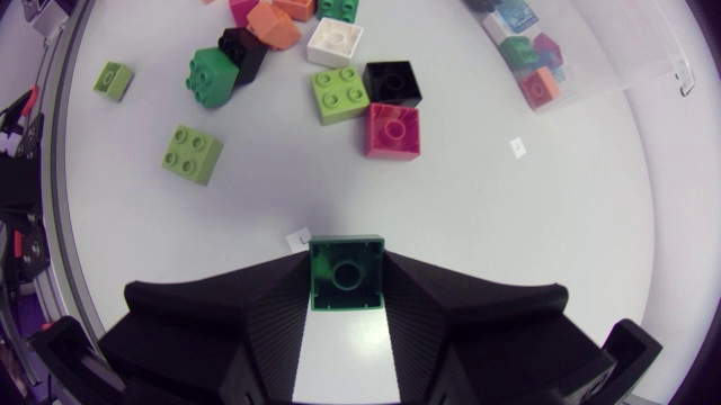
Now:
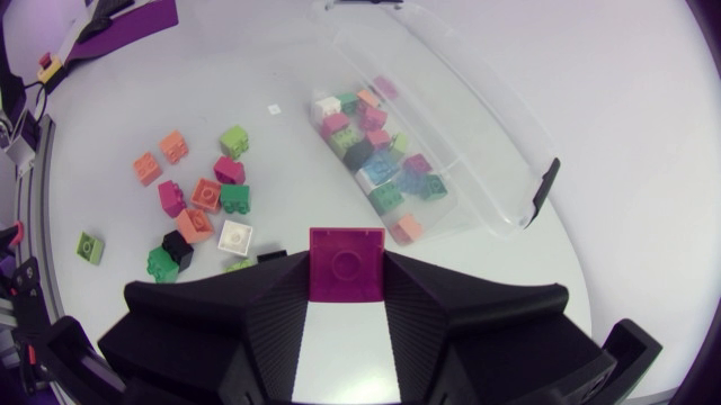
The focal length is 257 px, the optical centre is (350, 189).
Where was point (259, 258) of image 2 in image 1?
[370, 66]
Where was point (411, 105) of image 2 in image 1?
out of view
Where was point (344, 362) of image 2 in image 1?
[460, 251]
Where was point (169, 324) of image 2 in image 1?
on the gripper
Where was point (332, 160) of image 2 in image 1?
[453, 2]
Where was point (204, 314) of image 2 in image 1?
on the gripper
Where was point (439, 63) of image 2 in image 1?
out of view
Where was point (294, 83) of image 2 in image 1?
out of view
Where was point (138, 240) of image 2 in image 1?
[182, 58]
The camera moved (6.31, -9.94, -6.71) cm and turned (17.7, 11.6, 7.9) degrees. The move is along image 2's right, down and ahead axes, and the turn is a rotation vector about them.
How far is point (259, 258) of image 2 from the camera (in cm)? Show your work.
Same point in image 1: (370, 66)
Lens distortion: too large to triangulate
Estimated depth ≈ 24.3 cm
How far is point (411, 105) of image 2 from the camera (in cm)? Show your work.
Same point in image 1: out of view, so can't triangulate
Estimated depth ≈ 16.9 cm
